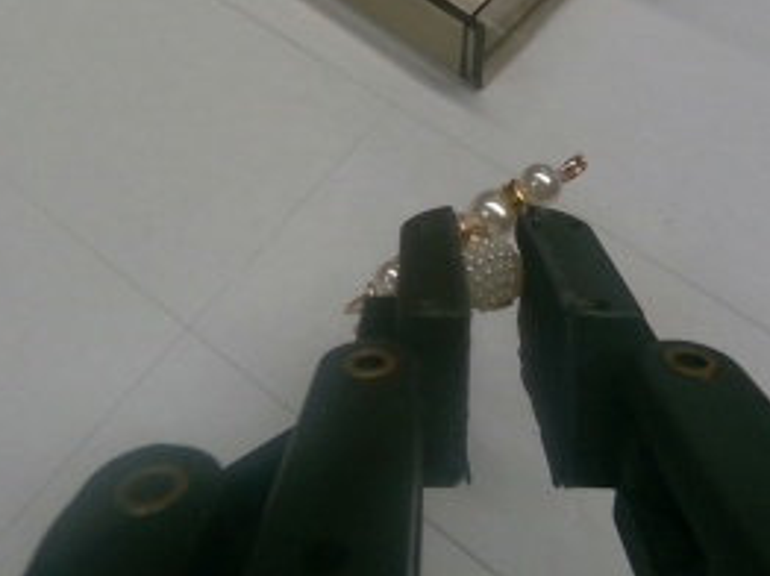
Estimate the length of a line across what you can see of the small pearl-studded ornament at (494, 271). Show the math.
Actual size ~ 1.0 cm
Edges: (489, 240), (500, 307)
Size in the image = sqrt((500 - 489)**2 + (307 - 240)**2) = 68 px
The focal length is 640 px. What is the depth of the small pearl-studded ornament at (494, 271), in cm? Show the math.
Distance from the camera = focal length * actual size / size in the image = 640 * 1.0 / 68 = 9.4 cm
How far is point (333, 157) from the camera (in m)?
0.20
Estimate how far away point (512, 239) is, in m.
0.10
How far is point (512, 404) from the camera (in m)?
0.17
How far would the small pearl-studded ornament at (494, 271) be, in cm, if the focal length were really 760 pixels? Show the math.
Distance from the camera = focal length * actual size / size in the image = 760 * 1.0 / 68 = 11.2 cm
